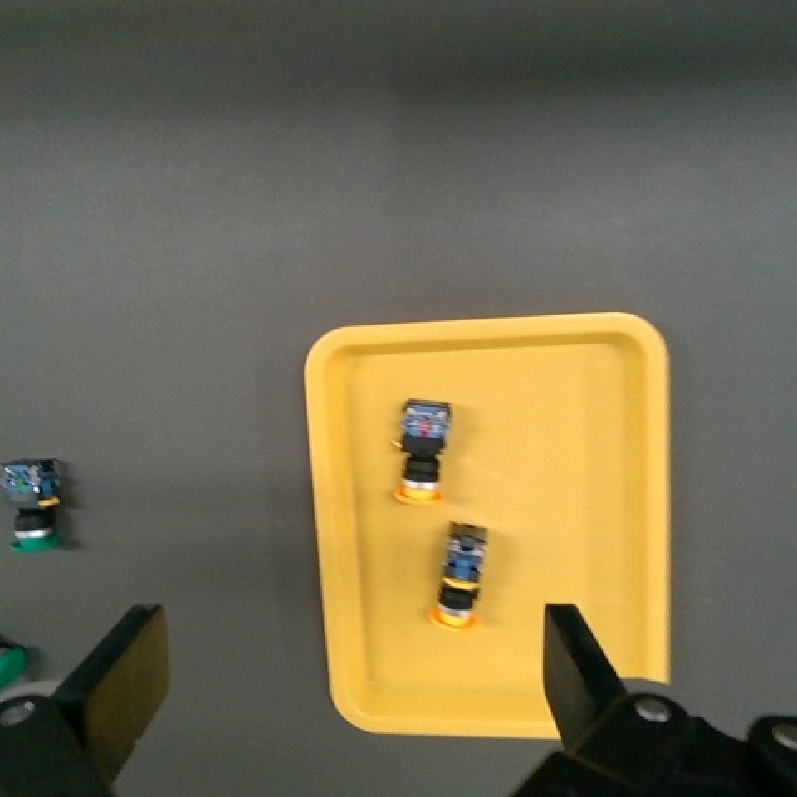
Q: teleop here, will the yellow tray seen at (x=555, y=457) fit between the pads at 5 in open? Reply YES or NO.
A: NO
